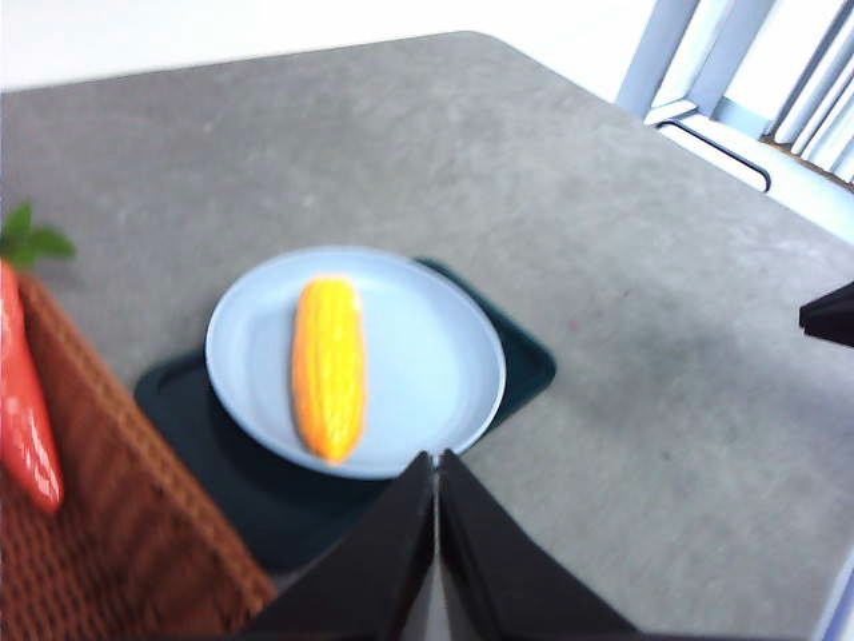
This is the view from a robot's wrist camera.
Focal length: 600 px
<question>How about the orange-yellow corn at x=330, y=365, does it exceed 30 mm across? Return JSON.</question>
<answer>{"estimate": true}</answer>
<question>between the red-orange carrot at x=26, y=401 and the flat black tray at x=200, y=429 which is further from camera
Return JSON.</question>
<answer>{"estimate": "flat black tray"}</answer>
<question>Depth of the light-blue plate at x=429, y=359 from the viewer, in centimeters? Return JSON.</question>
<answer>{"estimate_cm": 45.4}</answer>
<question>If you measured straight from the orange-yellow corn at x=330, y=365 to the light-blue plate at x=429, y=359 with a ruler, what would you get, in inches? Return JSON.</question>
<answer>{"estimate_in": 3.8}</answer>
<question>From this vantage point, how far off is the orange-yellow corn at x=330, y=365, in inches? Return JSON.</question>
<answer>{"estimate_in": 15.0}</answer>
